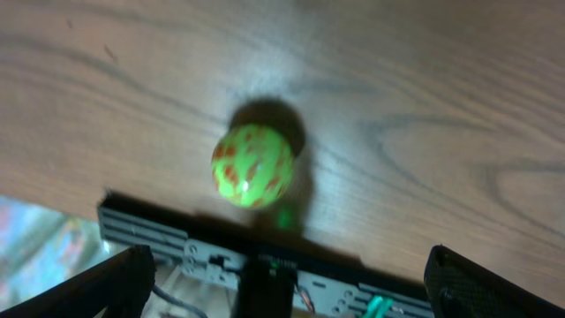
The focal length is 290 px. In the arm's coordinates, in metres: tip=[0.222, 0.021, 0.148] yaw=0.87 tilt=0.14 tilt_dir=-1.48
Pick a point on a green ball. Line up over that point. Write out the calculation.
Green ball: at (252, 157)
Where the gripper would land: (304, 95)
Offset right in the picture ≈ -0.034 m
Offset up in the picture ≈ -0.027 m
Picture right, in the arm's axes = (cos(yaw), sin(yaw)) = (cos(0.87), sin(0.87)) = (0.645, 0.764)
Picture up, in the arm's axes = (-sin(yaw), cos(yaw)) = (-0.764, 0.645)
Move = offset right · picture right + offset up · picture up = -0.034 · (0.645, 0.764) + (-0.027) · (-0.764, 0.645) = (-0.001, -0.043) m
Goal = tip + move = (0.222, 0.021) + (-0.001, -0.043) = (0.221, -0.022) m
Length of the move = √((-0.001)² + (-0.043)²) = 0.043 m
Lined up before the move (within 0.02 m)? 0.043 ≥ 0.02, so no
